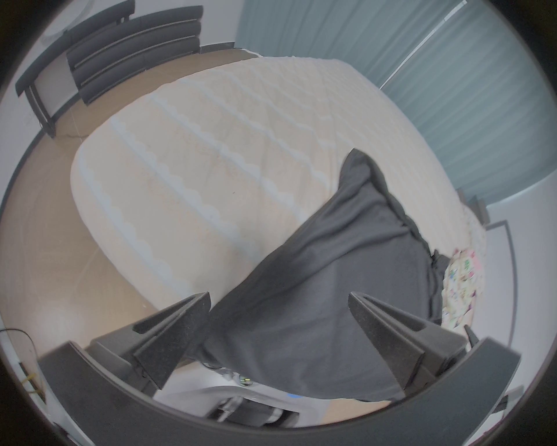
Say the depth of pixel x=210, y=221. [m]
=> 0.154 m
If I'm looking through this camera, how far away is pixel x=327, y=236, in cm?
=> 18.8 cm
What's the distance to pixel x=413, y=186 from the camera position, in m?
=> 0.354 m
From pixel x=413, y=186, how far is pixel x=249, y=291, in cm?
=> 52.0 cm
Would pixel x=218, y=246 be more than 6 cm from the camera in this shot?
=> yes
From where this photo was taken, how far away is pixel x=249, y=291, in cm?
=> 14.4 cm
